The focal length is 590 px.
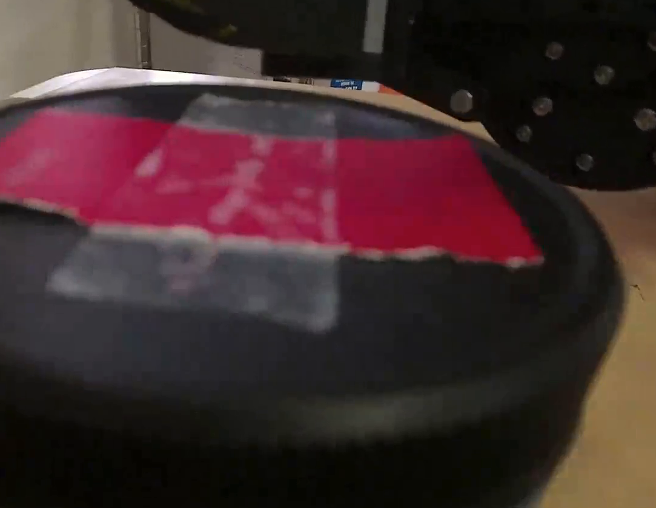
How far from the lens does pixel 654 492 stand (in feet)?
0.44

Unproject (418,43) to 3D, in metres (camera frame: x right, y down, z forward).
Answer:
(0.025, -0.056, 0.165)

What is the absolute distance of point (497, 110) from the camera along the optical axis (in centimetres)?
16.1

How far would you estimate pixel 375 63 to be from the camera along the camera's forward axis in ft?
0.51

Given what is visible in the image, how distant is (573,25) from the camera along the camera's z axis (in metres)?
0.14

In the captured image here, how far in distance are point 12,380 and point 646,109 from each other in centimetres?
14.7

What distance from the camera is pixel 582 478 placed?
0.14 m

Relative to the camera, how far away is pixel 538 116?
156 millimetres

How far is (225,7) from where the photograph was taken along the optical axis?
11.5 cm

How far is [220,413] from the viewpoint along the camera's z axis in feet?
0.12

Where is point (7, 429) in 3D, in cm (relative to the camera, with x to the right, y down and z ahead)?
(-2.2, 1.2, 3.7)

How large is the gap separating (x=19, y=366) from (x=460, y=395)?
31 mm

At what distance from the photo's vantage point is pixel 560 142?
0.15 m

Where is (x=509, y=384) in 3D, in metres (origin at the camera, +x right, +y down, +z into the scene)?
(0.013, 0.009, 0.044)
